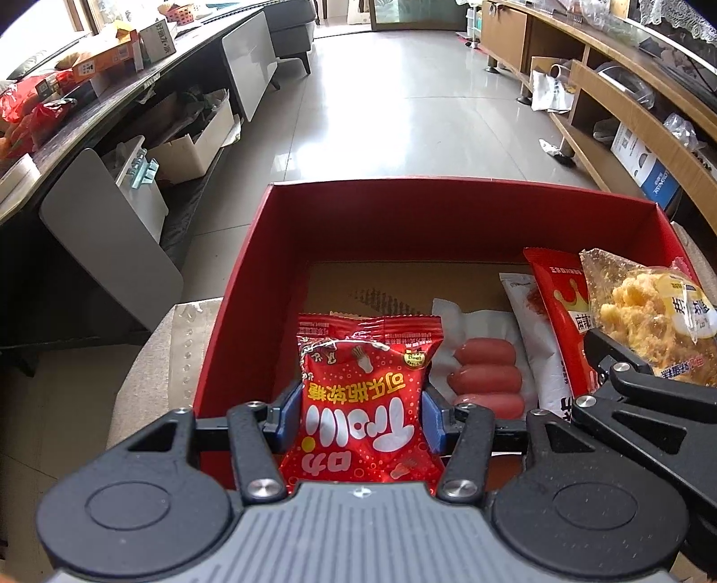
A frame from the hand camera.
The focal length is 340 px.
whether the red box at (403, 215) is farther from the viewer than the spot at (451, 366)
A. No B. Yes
B
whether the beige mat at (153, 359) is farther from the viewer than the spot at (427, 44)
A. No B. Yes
A
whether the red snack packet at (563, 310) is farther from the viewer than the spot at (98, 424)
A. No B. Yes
A
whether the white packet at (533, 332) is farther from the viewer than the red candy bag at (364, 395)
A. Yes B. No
A
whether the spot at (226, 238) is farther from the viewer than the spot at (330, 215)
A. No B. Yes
B
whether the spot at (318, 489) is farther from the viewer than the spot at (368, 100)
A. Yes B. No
B
